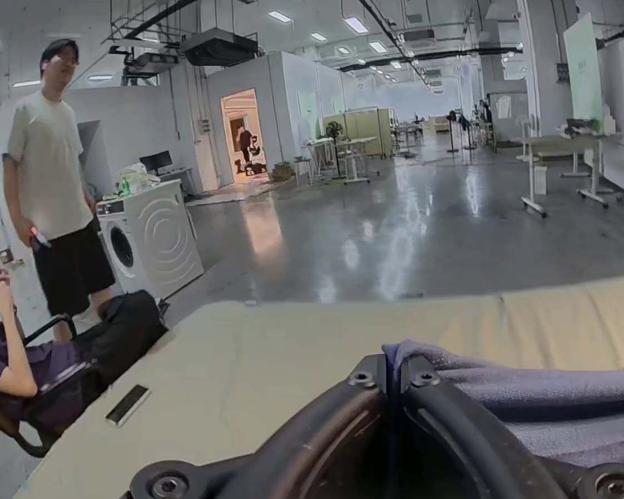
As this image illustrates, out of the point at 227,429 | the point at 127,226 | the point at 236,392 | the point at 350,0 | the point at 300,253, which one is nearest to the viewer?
the point at 227,429

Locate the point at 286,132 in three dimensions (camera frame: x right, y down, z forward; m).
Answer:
(-0.636, -2.509, 6.612)

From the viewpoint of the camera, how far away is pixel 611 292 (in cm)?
60.0

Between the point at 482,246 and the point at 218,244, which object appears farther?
the point at 218,244

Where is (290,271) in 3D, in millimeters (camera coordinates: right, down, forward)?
(-177, 172, 2533)

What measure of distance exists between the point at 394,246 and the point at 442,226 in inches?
23.25

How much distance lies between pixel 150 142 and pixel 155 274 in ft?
18.279

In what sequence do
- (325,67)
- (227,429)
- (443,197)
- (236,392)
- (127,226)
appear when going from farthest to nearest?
(325,67) → (443,197) → (127,226) → (236,392) → (227,429)

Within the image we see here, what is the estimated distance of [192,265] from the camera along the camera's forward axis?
103.71 inches

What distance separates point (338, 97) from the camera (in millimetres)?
6807

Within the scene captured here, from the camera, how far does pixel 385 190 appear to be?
444.2cm

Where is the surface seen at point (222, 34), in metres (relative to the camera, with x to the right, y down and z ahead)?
(-2.049, -4.169, 5.332)

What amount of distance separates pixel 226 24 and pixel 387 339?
7529mm

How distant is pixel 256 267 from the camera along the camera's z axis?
2.746 meters

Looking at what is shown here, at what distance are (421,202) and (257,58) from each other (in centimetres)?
524.4

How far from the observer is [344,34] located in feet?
20.645

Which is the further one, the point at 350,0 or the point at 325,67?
the point at 325,67

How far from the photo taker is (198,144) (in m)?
6.905

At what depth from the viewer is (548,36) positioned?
341.3 centimetres

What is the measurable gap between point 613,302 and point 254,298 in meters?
2.022

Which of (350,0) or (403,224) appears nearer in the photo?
(403,224)

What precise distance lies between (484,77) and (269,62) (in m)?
4.677

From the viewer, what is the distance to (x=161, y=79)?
21.292 feet
